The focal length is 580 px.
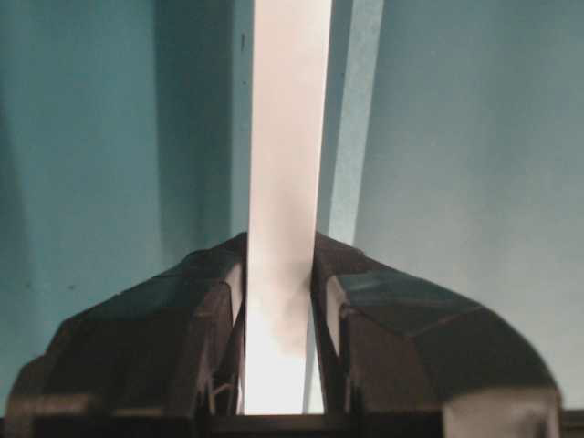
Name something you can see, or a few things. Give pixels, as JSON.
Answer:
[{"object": "strip", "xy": [356, 119]}, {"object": "board", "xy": [287, 137]}]

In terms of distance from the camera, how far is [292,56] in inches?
4.76

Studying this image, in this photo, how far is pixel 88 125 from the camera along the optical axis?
9.57 inches

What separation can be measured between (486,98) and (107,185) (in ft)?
0.536

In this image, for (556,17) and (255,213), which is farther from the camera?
(556,17)

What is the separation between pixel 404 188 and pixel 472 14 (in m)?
0.075

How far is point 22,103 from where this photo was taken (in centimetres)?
24.0

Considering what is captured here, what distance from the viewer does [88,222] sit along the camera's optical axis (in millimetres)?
256

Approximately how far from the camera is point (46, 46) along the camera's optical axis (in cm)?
23.3

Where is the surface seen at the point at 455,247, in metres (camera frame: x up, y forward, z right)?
(-0.015, 0.263, 0.079)

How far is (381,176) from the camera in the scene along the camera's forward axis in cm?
25.4

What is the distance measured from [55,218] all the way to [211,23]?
109mm

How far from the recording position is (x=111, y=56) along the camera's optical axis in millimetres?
235

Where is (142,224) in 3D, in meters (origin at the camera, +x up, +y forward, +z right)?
(-0.004, 0.257, -0.061)

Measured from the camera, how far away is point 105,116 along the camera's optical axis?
0.242 meters

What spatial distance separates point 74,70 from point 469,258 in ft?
0.622

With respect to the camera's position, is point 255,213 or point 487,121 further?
point 487,121
